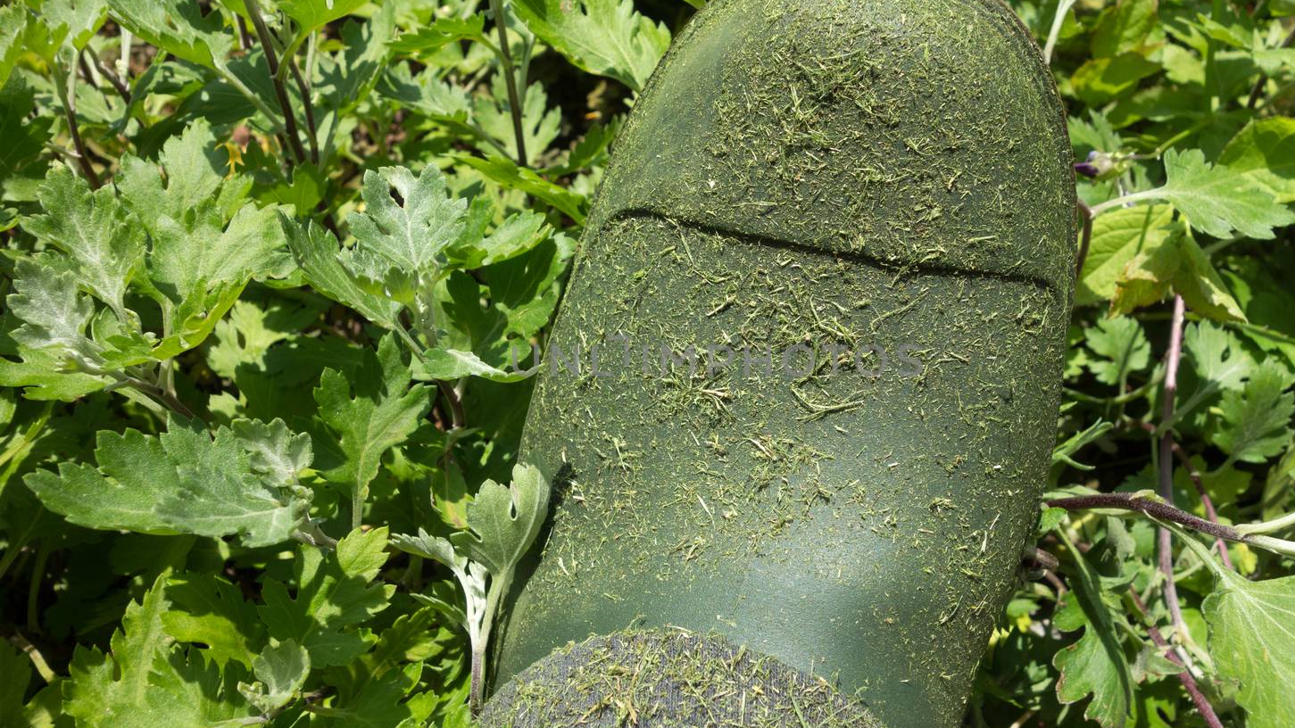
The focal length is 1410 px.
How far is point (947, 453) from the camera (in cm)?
30.8
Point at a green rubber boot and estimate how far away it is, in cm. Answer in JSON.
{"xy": [813, 337], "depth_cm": 30.8}
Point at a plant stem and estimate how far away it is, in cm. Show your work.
Pixel: (1167, 458)
Endpoints: (1175, 294), (1175, 629)
Apparent span = 629 − 294 = 335 px
Physical span ≈ 9.2 cm
Depth = focal length × physical span ÷ apparent span = 1410 × 9.2 ÷ 335 = 38.7 cm
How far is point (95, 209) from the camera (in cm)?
29.6
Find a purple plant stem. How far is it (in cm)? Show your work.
Pixel: (1147, 508)
Endpoints: (1047, 499), (1242, 536)
Apparent span = √((1242 − 1047)² + (536 − 499)²) = 198 px
Physical span ≈ 4.6 cm
Depth = focal length × physical span ÷ apparent span = 1410 × 4.6 ÷ 198 = 32.8 cm
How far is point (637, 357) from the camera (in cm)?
31.4
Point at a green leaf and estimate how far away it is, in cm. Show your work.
Pixel: (187, 483)
Endpoints: (30, 486), (307, 489)
Apparent span = √((307 − 30)² + (489 − 486)²) = 277 px
Physical span ≈ 5.5 cm
Depth = focal length × physical span ÷ apparent span = 1410 × 5.5 ÷ 277 = 28.0 cm
